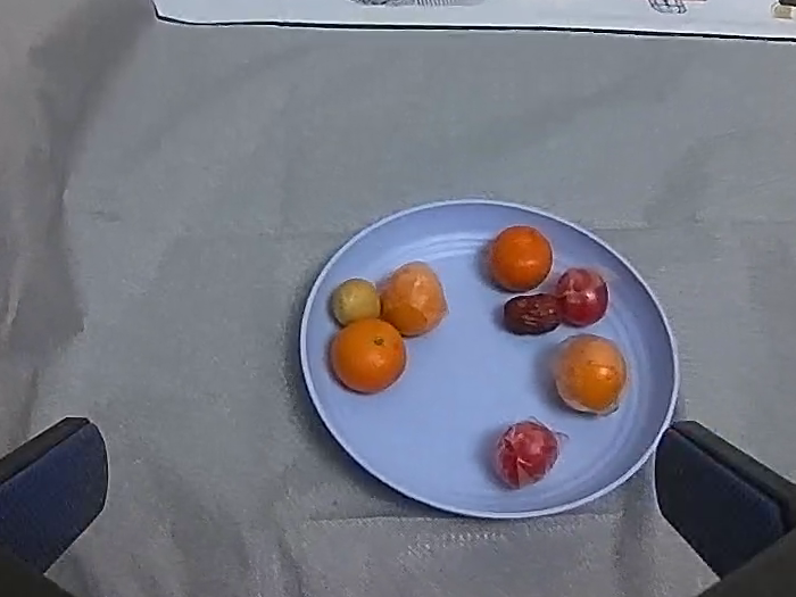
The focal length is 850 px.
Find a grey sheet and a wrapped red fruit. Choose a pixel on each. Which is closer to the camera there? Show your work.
Grey sheet: pixel (208, 170), depth ~ 53.0 cm
Wrapped red fruit: pixel (527, 450), depth ~ 38.6 cm
Depths: 38.6 < 53.0
Answer: wrapped red fruit
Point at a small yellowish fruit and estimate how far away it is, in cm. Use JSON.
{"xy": [356, 303], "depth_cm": 44.1}
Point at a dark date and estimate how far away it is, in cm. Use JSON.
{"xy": [532, 314], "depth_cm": 45.4}
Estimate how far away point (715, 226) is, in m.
0.524
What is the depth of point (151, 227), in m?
0.493
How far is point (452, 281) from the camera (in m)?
0.481
